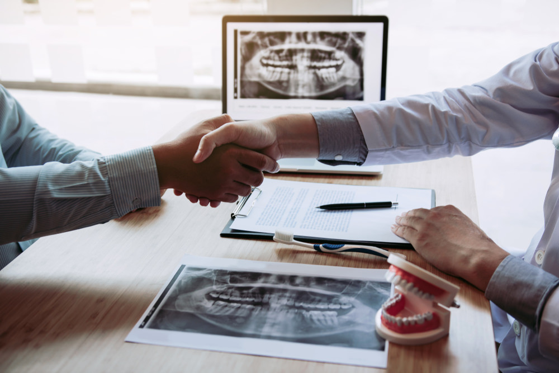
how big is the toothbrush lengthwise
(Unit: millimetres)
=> Approximately 168 millimetres.
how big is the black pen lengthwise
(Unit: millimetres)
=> Approximately 132 millimetres.
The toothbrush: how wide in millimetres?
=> Approximately 11 millimetres.
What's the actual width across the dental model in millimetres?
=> Approximately 90 millimetres.
